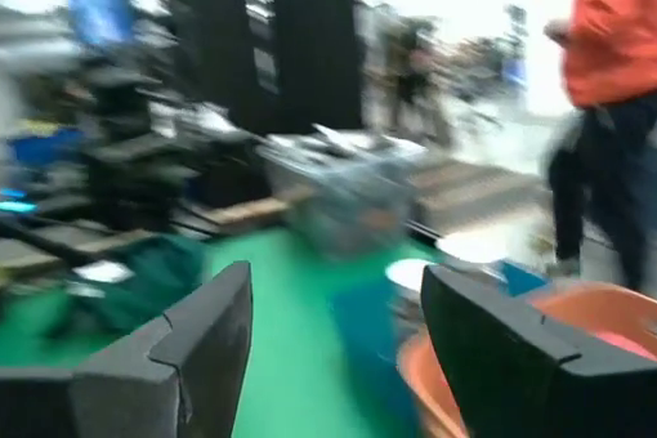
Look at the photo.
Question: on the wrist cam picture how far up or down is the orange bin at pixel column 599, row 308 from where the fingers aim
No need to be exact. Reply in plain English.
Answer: Roughly 140 millimeters down.

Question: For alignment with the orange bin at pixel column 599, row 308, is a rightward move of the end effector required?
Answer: Yep

